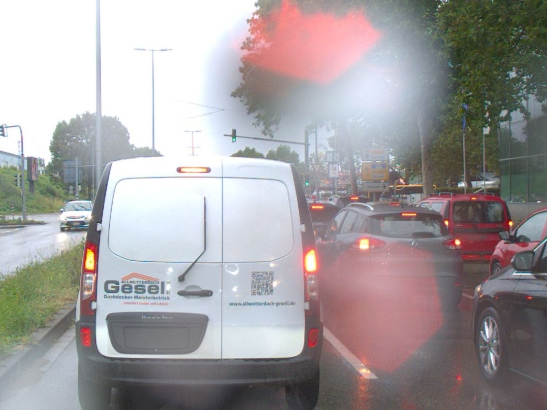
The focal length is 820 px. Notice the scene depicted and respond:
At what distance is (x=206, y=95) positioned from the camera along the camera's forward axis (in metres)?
5.50

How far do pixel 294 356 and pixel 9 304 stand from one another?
465 cm

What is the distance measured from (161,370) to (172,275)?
595 mm

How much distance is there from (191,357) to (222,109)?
1.59m

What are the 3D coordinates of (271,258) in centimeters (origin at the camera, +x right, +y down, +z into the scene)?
(-2, 34, 551)

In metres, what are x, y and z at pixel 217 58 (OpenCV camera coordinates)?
(-0.37, -0.92, 5.39)

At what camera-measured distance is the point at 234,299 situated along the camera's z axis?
5.46 metres

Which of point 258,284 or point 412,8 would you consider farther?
point 412,8

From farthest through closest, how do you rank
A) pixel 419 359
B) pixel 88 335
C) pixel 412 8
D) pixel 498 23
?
pixel 498 23, pixel 412 8, pixel 419 359, pixel 88 335

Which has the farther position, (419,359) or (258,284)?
(419,359)

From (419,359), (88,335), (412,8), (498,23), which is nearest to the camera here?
(88,335)

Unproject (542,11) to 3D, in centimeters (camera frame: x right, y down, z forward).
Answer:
(645, -445, 2023)

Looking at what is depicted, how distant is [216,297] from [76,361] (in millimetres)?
999

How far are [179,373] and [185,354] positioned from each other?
0.13m

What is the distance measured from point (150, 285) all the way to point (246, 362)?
803 millimetres

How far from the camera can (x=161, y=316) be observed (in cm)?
543

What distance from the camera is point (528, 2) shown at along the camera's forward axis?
18.2 meters

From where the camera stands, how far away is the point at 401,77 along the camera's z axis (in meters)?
33.8

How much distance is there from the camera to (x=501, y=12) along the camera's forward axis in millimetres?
23356

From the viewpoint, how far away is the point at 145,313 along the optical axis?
17.8 feet

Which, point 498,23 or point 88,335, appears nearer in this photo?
point 88,335

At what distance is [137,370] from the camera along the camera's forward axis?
5.36 meters

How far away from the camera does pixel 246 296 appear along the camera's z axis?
5.46 meters
